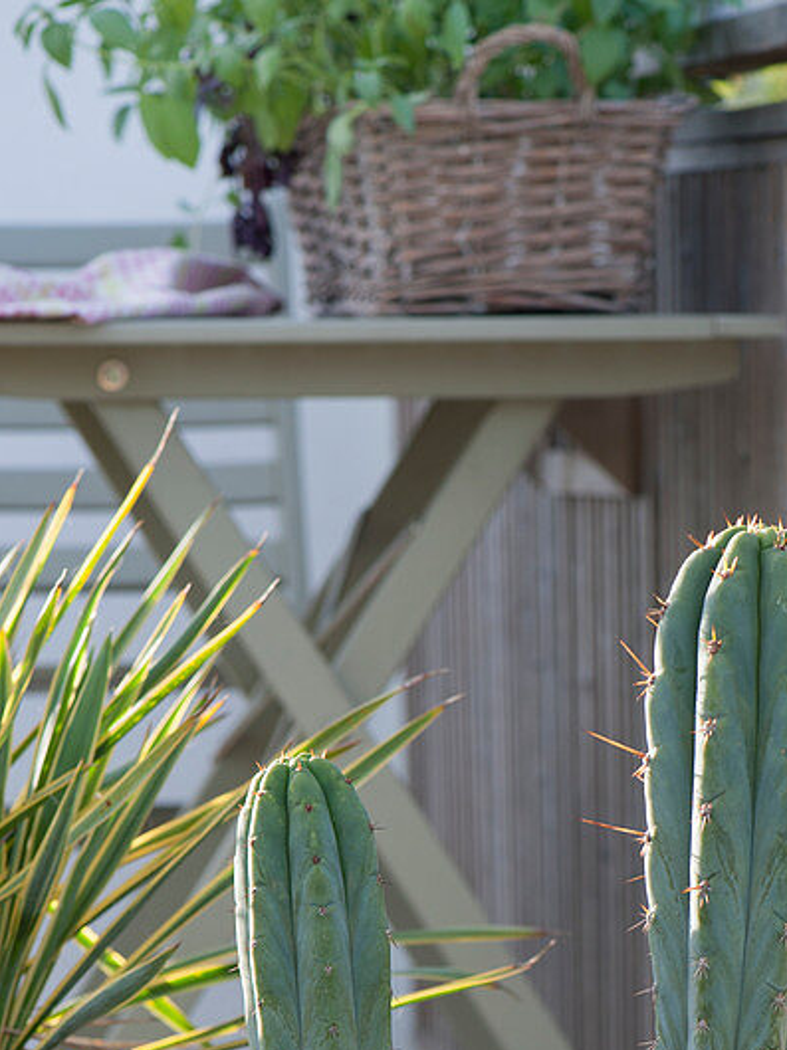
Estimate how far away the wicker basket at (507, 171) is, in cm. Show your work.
Edges: (291, 176), (661, 173)
Actual size ≈ 24.2 cm
Apparent size = √((661 − 291)² + (176 − 173)²) = 370 px
Focal length ≈ 5930 px
Distance = focal length × actual size / apparent size = 5930 × 24.2 / 370 = 387.9 cm
